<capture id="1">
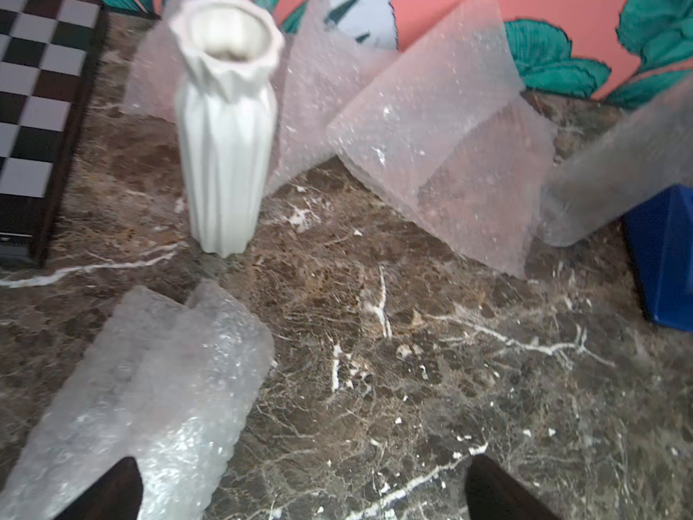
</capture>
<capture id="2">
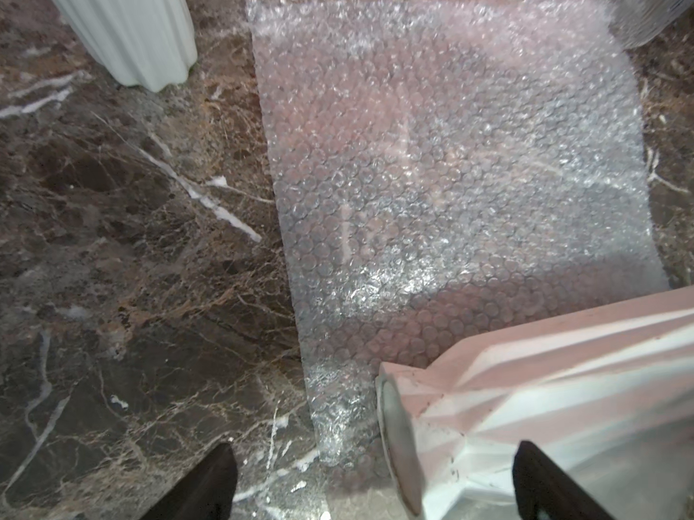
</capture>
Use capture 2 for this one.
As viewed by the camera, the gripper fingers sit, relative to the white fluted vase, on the right.
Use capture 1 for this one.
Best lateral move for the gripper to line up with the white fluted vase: left.
